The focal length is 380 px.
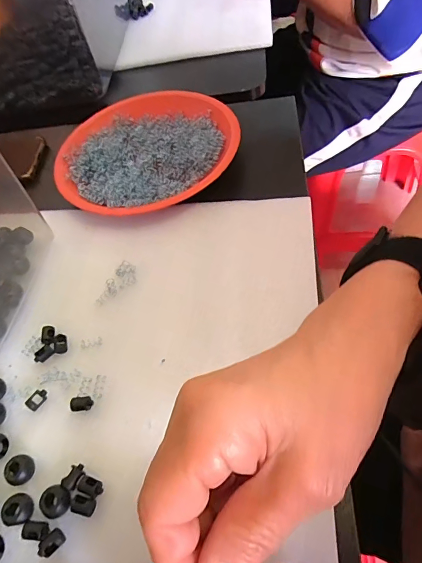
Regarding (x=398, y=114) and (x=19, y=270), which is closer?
(x=19, y=270)

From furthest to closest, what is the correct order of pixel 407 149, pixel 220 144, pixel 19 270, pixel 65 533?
1. pixel 407 149
2. pixel 220 144
3. pixel 19 270
4. pixel 65 533

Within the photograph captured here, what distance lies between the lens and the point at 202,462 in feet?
0.420

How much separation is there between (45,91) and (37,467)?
45.9cm

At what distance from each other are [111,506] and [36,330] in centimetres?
14.6

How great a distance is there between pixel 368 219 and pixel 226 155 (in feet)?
3.648

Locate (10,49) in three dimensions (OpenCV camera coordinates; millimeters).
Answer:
(-292, -339, 554)

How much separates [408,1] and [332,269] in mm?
690

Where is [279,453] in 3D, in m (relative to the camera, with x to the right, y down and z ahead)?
(0.024, 0.061, 0.134)

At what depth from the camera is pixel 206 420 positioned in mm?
130

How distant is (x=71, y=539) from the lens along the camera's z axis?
21.8 centimetres

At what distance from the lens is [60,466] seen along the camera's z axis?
9.46 inches

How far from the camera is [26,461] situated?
24.4cm

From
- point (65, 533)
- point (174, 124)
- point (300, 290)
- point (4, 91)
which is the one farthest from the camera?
point (4, 91)

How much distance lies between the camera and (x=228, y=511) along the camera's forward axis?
13.8 cm

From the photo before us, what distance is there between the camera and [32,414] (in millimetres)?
265

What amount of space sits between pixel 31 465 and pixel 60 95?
44.4 centimetres

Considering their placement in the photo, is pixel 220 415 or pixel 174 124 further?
pixel 174 124

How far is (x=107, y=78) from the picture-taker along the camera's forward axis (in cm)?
53.3

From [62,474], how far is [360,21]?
0.700 meters

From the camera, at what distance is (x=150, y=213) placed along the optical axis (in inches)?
13.66

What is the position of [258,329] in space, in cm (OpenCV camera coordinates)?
(3.6, 3.6, 28.5)
